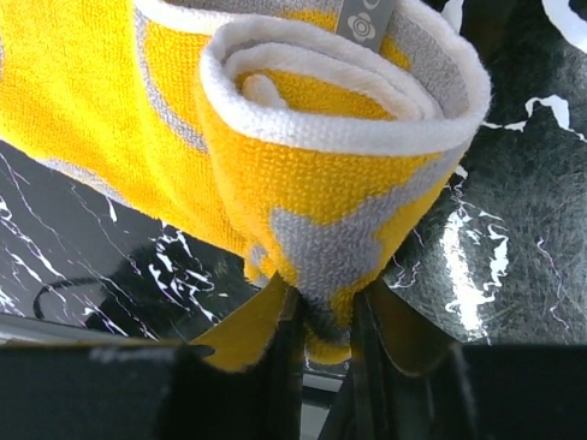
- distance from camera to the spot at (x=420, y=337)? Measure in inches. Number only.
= 3.2
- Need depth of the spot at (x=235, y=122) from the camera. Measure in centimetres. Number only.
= 9.6
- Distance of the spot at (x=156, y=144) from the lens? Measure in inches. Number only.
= 6.8
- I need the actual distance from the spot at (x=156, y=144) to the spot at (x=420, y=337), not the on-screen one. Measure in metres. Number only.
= 0.126
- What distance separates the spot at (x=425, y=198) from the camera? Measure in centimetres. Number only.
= 10.6
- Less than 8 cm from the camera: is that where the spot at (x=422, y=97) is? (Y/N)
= N
